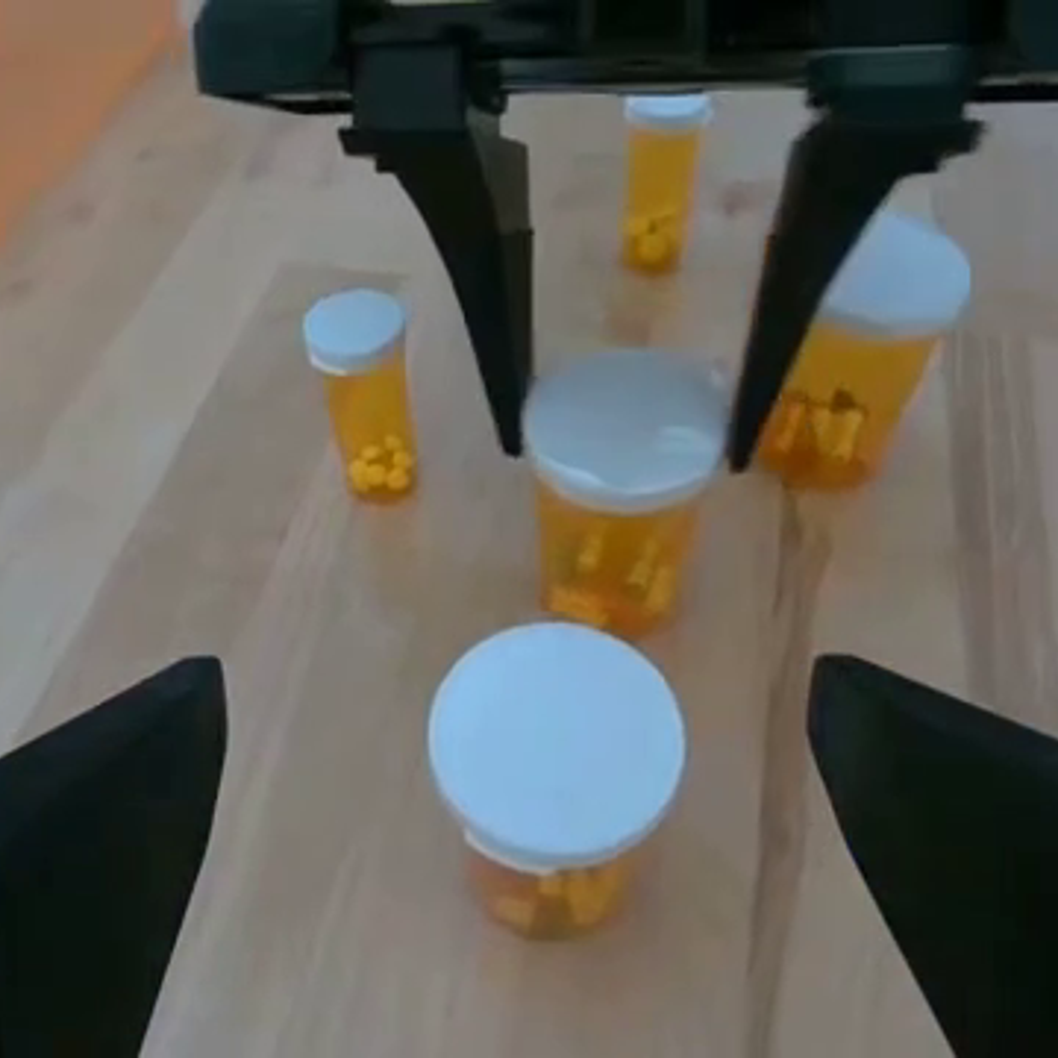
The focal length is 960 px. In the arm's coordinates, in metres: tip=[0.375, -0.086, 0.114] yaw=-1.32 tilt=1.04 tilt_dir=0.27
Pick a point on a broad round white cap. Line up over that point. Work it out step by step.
Broad round white cap: at (354, 321)
Going straight down, the gripper lands at: (507, 985)
Offset right in the image ~ -0.034 m
Offset up in the image ~ 0.144 m
Image right, in the arm's axes = (cos(yaw), sin(yaw)) = (cos(-1.32), sin(-1.32)) = (0.248, -0.969)
Image up, in the arm's axes = (-sin(yaw), cos(yaw)) = (0.969, 0.248)
Move = offset right * image right + offset up * image up = -0.034 * (0.248, -0.969) + 0.144 * (0.969, 0.248) = (0.131, 0.069) m
Goal = tip + move = (0.375, -0.086) + (0.131, 0.069) = (0.506, -0.017) m
Length of the move = sqrt(0.131**2 + 0.069**2) = 0.148 m
Already lined up (within 0.02 m)? 0.148 >= 0.02, so no
